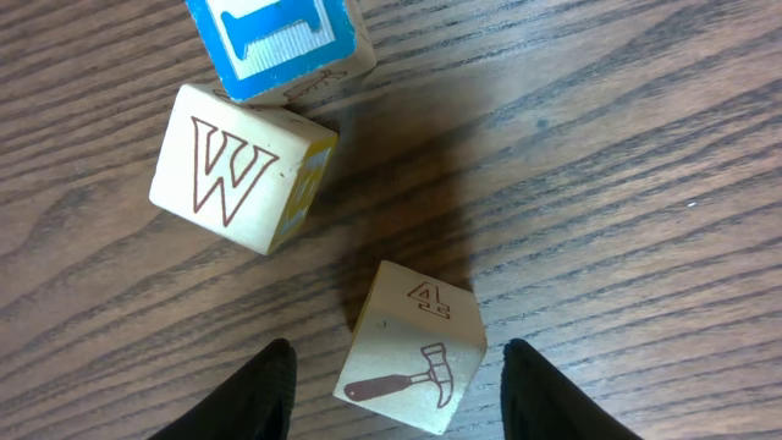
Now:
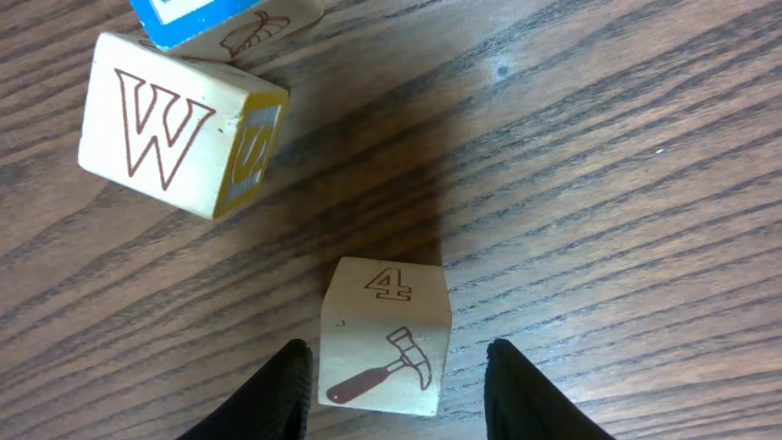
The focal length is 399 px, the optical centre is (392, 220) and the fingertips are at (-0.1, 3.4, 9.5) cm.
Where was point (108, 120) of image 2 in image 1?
[180, 161]
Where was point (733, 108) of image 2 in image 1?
[766, 166]
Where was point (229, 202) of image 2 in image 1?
[278, 237]
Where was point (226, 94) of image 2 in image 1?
[290, 143]
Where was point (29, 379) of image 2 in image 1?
[71, 390]
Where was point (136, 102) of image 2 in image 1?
[207, 146]
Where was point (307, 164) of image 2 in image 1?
[351, 201]
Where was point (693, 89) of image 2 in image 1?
[726, 148]
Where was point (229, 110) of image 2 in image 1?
[291, 157]
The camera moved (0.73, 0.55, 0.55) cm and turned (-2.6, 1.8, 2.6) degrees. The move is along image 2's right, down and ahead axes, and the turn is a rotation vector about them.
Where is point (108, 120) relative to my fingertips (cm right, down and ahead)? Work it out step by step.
In image 1: (180, 161)
Lens distortion: small
Corrected for the turn = (180, 161) rotated by (2.6, -1.8, -2.6) degrees = (159, 151)
Disparity in x = 159 - 108 = 51 px
Pixels from centre = 159 - 392 = -233 px
Depth = (focal length * move right - pixels from centre * move ahead) / disparity = (399 * 0.73 - (-233) * 0.55) / 51 = (291.27 - (-128.15)) / 51 = 419.42 / 51 = 8.2 cm
Right of the camera: about -6.0 cm
Down from the camera: about -2.1 cm
Offset = (right, down, depth) - fingertips = (-6.0, -2.1, 8.2) - (-0.1, 3.4, 9.5) = (-5.9, -5.5, -1.3) cm
Between the fingers? no
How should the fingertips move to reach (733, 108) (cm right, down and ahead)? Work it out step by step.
In image 1: (766, 166)
Lens distortion: small
Corrected for the turn = (766, 166) rotated by (2.6, -1.8, -2.6) degrees = (743, 133)
Disparity in y = 133 - 108 = 25 px
Pixels from centre = 133 - 220 = -87 px
Depth = (focal length * move down - pixels from centre * move ahead) / disparity = (399 * 0.55 - (-87) * 0.55) / 25 = (219.45 - (-47.85)) / 25 = 267.3 / 25 = 10.7 cm
Right of the camera: about 9.3 cm
Down from the camera: about -3.1 cm
Offset = (right, down, depth) - fingertips = (9.3, -3.1, 10.7) - (-0.1, 3.4, 9.5) = (9.4, -6.5, 1.2) cm
Between the fingers? no
